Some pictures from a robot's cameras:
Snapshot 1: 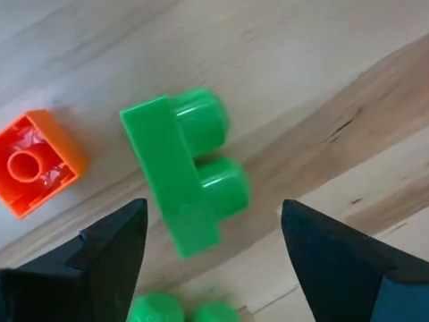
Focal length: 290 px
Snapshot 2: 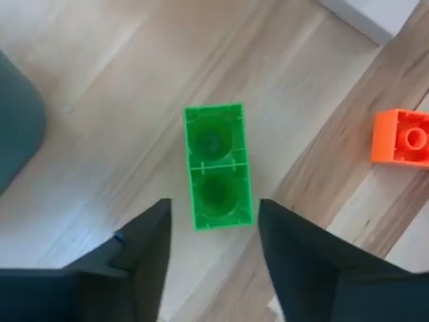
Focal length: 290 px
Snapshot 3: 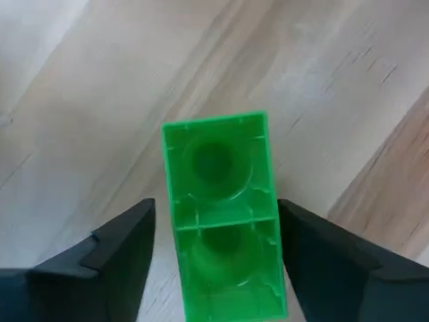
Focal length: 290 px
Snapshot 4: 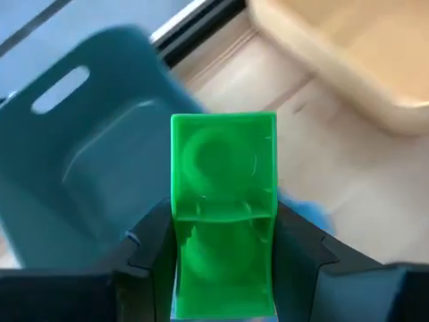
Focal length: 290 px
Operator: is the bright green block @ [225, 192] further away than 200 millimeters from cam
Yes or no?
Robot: No
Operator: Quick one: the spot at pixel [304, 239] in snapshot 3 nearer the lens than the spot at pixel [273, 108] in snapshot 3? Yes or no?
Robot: Yes
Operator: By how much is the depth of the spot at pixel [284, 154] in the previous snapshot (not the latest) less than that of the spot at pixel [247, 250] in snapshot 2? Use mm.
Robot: 63 millimeters
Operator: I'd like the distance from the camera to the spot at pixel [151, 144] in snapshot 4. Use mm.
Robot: 239 millimeters
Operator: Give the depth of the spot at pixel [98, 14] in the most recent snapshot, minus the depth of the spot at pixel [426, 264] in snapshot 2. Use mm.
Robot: 1033 millimeters
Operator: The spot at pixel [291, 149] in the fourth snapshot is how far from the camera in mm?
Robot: 233 millimeters
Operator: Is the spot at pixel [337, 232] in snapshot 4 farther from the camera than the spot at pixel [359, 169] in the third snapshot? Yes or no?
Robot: Yes
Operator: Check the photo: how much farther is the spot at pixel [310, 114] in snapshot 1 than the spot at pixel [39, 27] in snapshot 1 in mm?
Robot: 29 millimeters
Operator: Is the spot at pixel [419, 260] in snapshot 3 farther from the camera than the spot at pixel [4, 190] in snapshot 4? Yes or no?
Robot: No
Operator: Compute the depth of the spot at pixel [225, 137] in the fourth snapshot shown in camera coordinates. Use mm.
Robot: 84 millimeters
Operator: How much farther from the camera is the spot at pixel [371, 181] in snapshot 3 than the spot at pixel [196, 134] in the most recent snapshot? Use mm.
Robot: 43 millimeters
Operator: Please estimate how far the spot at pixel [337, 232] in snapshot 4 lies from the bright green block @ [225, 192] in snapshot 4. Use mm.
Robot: 159 millimeters
